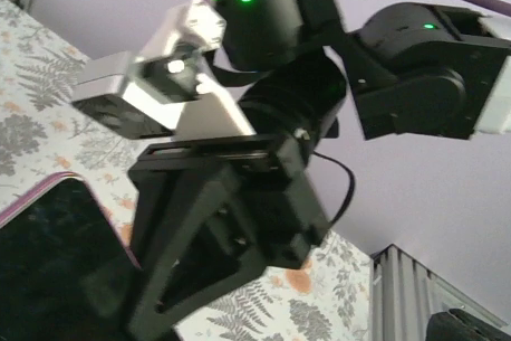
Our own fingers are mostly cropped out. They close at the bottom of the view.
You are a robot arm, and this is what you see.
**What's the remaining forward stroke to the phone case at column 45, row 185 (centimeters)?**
The phone case at column 45, row 185 is 9.2 cm ahead.

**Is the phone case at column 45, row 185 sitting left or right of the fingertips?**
Left for the phone case at column 45, row 185.

